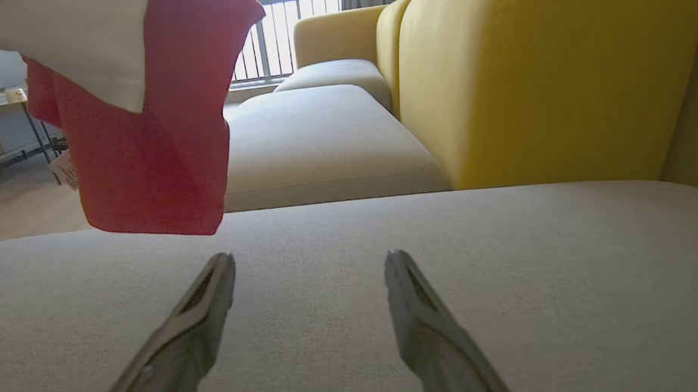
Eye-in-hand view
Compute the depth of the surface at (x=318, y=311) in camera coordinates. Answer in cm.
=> Roughly 29.4 centimeters
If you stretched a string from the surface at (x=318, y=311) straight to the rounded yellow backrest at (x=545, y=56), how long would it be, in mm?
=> Roughly 455 millimeters
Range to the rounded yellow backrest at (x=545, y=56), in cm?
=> Roughly 52.6 centimeters
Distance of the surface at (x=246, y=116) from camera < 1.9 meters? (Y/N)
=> Y
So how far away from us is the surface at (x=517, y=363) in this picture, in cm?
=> Roughly 24.3 centimeters
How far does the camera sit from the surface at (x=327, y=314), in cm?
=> Roughly 29.0 centimeters
